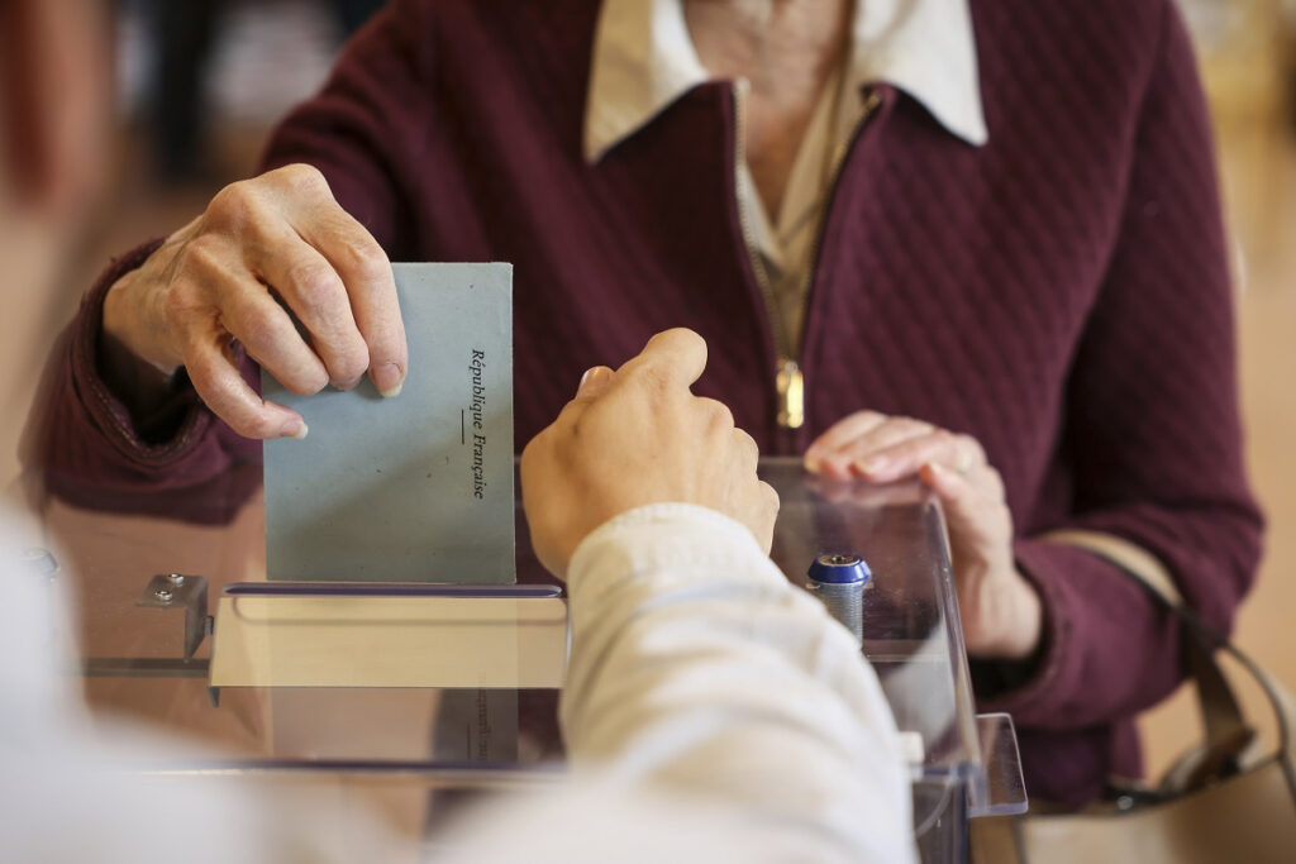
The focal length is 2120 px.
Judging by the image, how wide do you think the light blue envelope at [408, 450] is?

Approximately 0.10 meters.

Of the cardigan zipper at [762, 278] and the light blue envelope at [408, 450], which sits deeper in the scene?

The cardigan zipper.

